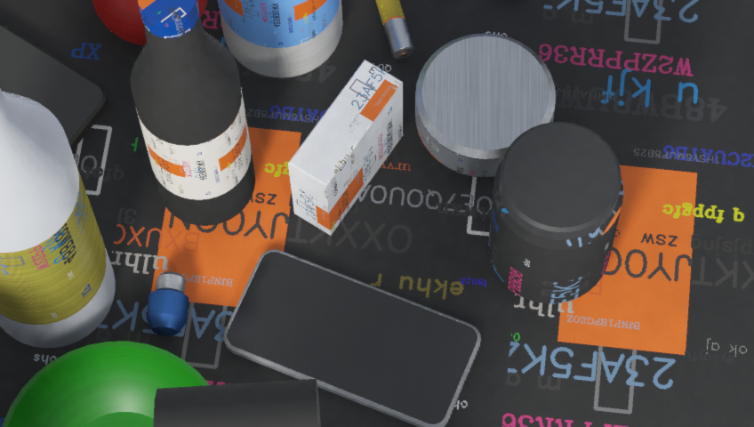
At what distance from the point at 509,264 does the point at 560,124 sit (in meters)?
0.094

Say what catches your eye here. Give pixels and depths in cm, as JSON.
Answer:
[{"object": "phone", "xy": [353, 339], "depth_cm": 124.0}, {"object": "can", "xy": [481, 100], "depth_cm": 127.0}]

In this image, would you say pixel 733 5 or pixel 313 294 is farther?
pixel 733 5

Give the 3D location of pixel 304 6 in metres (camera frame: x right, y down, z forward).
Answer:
(-0.043, -0.122, 1.242)

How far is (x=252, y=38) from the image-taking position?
1.276 meters

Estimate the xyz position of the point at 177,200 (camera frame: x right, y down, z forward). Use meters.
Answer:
(-0.119, -0.008, 1.252)

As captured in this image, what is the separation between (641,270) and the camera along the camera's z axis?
126.3 centimetres

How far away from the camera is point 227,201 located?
4.118 feet

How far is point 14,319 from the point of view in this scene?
1211 millimetres

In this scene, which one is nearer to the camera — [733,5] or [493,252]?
[493,252]

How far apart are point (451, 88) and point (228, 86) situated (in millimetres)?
176

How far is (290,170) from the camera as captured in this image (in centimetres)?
122.0

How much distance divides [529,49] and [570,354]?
0.190m

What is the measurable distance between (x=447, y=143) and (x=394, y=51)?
83mm

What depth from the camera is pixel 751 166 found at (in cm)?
128.9

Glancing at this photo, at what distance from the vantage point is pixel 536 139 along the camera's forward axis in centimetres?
117.6

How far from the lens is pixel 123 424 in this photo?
1225 mm

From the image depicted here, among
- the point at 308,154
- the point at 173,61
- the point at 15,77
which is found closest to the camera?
the point at 173,61
